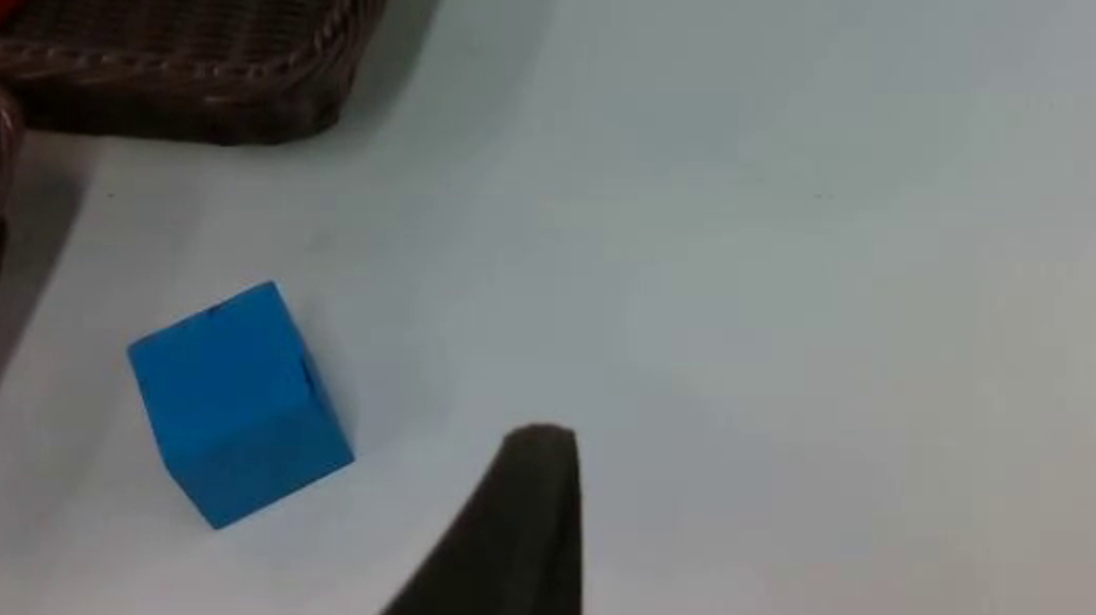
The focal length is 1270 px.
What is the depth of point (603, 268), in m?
0.47
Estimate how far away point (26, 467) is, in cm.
43.8
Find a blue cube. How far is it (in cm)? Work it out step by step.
Location: (241, 411)
Opposite edges: (195, 317), (279, 499)
Size in pixels = √((279 − 195)² + (499 − 317)²) = 200 px
Actual size ≈ 6.6 cm
Depth = focal length × actual size / size in pixels = 1270 × 6.6 / 200 = 41.9 cm
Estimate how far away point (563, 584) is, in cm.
9.0
